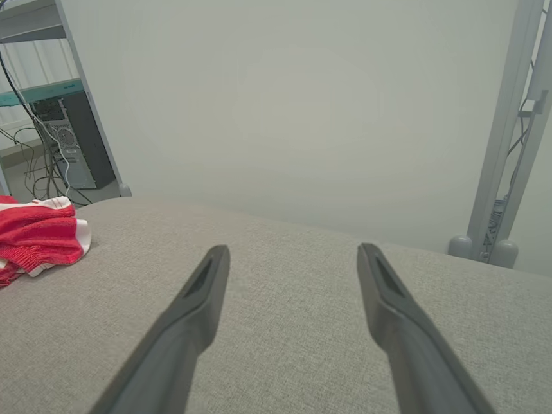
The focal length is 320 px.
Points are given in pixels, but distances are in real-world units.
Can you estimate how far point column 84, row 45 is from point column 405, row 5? 77.3 cm.
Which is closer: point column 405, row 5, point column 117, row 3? Point column 405, row 5.
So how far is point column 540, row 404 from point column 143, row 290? 33.7 cm.
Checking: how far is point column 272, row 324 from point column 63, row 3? 95.5 cm.
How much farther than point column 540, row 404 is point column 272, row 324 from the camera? 8.1 cm.
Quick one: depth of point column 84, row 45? 83.8 cm.
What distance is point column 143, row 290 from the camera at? 32.5 cm.
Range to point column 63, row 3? 80.6 cm.
